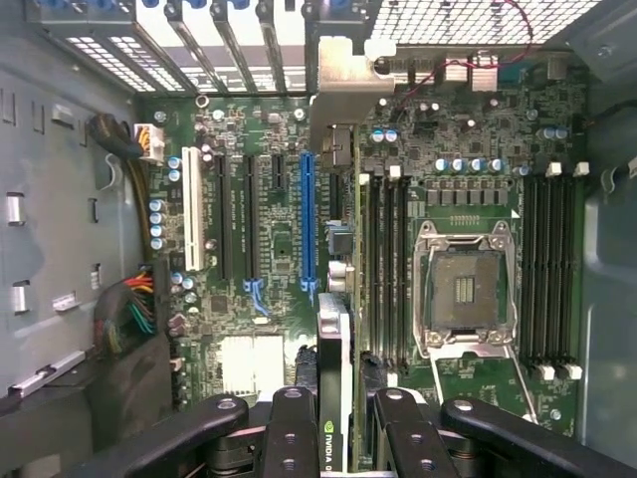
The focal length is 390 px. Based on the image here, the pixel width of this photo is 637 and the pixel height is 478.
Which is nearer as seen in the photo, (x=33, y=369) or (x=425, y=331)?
(x=33, y=369)

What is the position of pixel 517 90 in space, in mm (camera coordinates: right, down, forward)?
(146, -112, 284)

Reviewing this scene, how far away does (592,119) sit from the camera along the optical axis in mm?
279

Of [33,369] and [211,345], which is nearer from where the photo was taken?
[33,369]

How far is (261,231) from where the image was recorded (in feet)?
0.942

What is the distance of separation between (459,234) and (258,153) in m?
0.159

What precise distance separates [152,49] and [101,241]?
0.114 m

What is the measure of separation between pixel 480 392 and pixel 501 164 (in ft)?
0.569

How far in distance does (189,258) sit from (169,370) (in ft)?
0.256

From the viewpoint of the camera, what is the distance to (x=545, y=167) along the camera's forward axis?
28.0cm

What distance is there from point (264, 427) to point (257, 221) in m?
0.202

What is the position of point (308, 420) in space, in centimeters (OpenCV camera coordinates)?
(-0.2, 4.2, 9.2)

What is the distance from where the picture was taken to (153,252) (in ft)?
0.930

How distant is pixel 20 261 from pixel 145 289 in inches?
3.67

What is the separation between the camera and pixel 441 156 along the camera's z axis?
28.6cm

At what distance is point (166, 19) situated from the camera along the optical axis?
0.174 metres

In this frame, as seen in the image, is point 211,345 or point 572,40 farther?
point 211,345

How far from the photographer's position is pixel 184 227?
286 millimetres

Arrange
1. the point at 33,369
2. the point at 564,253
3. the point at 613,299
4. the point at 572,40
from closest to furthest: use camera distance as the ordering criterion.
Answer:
the point at 33,369 < the point at 572,40 < the point at 613,299 < the point at 564,253

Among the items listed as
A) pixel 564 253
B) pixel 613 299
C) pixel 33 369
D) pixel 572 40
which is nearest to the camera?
pixel 33 369

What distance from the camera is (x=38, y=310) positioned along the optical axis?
0.179m

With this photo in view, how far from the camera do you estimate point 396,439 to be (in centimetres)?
8.3

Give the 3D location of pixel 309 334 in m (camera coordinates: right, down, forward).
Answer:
(-0.006, 0.067, 0.292)
